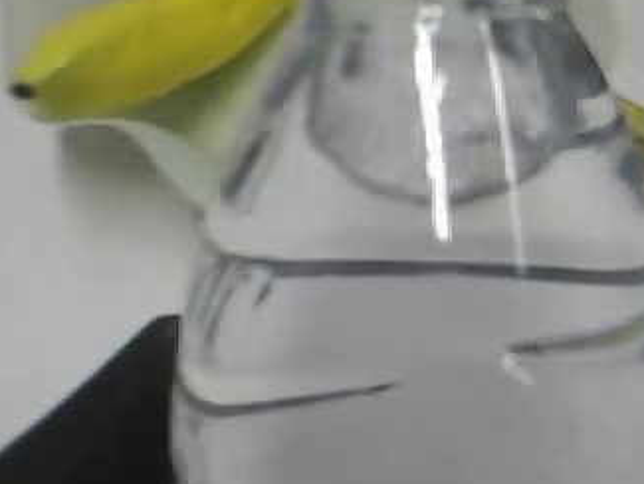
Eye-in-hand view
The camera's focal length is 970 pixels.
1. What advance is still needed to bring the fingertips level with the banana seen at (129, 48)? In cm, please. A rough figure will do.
19 centimetres
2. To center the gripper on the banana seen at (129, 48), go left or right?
Left
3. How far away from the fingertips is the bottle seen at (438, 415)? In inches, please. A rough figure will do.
1 inch
